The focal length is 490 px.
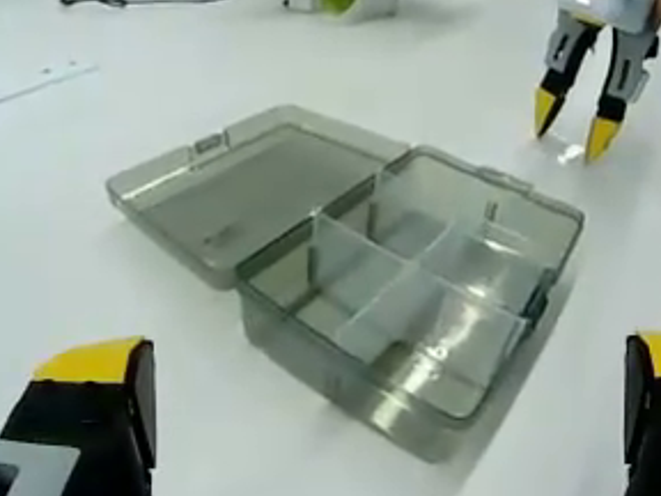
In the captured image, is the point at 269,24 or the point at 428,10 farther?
the point at 428,10

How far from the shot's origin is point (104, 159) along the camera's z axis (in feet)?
1.107

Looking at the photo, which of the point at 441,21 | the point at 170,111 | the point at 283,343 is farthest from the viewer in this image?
the point at 441,21

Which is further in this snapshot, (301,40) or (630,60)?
(301,40)

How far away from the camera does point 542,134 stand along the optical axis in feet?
1.366

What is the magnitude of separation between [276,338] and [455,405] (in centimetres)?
8.6

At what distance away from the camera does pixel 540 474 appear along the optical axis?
0.603ft

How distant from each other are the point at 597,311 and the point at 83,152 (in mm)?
378

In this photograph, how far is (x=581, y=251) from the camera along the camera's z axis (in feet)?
0.984

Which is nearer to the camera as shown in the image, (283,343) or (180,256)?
(283,343)

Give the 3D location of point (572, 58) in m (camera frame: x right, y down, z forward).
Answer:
(0.211, -0.158, 0.359)

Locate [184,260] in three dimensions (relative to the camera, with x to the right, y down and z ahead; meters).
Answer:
(-0.071, 0.008, 0.230)

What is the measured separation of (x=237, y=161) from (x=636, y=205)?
12.45 inches

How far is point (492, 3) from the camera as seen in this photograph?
88.4 cm

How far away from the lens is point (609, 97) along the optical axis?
34.0 cm

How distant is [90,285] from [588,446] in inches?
10.37

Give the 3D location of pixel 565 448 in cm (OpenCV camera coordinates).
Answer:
(10.2, 9.9, 19.3)

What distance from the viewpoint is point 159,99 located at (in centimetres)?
41.7

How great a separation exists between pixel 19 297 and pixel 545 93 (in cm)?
43.4

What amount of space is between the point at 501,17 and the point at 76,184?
796 millimetres

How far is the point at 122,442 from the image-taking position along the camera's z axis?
0.080 metres

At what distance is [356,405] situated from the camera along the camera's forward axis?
0.209m

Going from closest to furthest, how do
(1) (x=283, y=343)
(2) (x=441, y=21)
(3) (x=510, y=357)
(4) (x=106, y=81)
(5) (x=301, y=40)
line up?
(3) (x=510, y=357), (1) (x=283, y=343), (4) (x=106, y=81), (5) (x=301, y=40), (2) (x=441, y=21)
